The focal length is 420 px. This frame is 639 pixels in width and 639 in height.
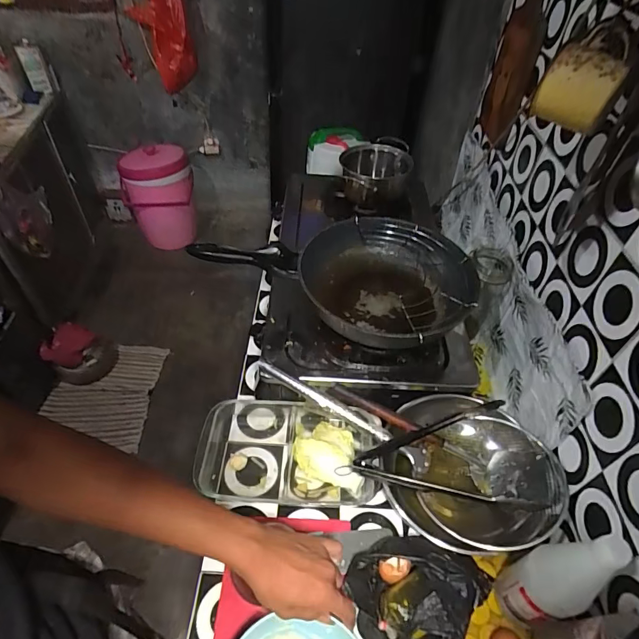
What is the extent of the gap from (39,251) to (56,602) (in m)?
1.560

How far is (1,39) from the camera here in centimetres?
183.4

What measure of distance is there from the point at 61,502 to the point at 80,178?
2.207 m

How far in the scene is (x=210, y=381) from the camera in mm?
1766

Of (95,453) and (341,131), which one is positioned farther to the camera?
(341,131)

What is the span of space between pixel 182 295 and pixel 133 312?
23.9 centimetres

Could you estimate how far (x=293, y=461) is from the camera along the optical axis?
2.291ft

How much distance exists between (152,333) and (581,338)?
1757mm

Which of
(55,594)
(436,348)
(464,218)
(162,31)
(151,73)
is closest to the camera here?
(55,594)

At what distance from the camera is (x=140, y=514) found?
426 millimetres

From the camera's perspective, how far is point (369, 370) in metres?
0.710

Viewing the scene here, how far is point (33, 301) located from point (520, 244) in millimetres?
1691

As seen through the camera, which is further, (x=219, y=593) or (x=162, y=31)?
(x=162, y=31)

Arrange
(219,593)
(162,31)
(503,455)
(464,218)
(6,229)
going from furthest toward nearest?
(162,31)
(6,229)
(464,218)
(503,455)
(219,593)

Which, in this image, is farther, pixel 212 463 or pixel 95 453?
pixel 212 463

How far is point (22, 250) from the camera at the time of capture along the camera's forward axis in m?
1.569

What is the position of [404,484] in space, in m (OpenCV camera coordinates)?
(0.122, 0.235, 0.593)

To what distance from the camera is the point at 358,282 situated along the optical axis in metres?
0.806

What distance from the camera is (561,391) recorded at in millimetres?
618

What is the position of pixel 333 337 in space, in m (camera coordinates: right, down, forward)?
(0.024, 0.031, 0.736)

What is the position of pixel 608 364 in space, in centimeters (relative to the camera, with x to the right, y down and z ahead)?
(37.0, 5.8, 52.8)

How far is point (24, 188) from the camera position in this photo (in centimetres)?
159.1

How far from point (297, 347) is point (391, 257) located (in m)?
0.268
